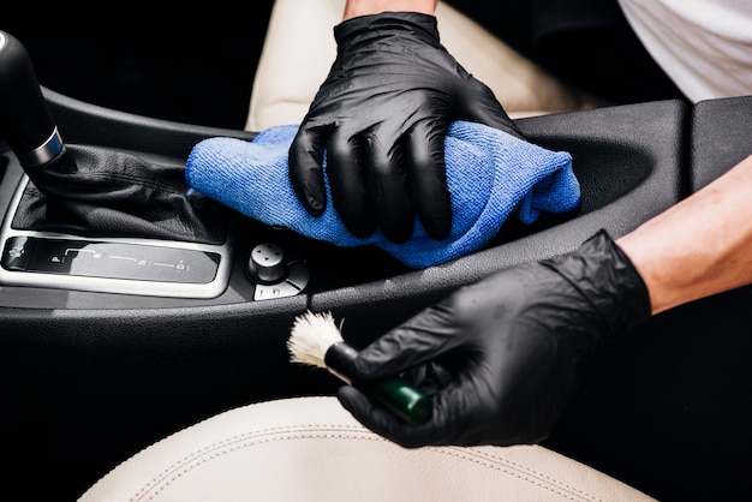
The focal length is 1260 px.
<question>From where this photo was taken, how far away is the small switch on console @ (275, 272)? Measure in cm.</question>
<answer>Approximately 96.7cm.</answer>
<question>When you look at this picture and think about how far things are from the camera, which would you say is nearer, the dark green brush handle @ (382, 388) or the blue microfiber cloth @ (470, 183)?</question>
<answer>The dark green brush handle.</answer>
<question>For this image, determine the depth of the spot at (600, 278). Measure in cm.</question>
<answer>Approximately 83.4cm.</answer>
